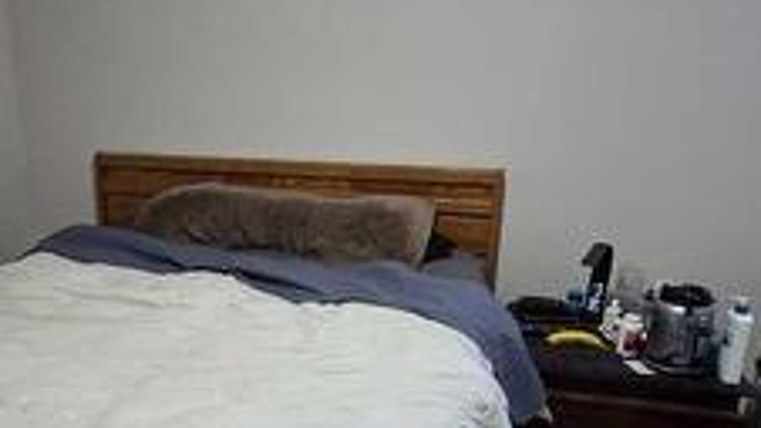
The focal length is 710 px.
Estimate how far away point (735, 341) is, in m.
1.979
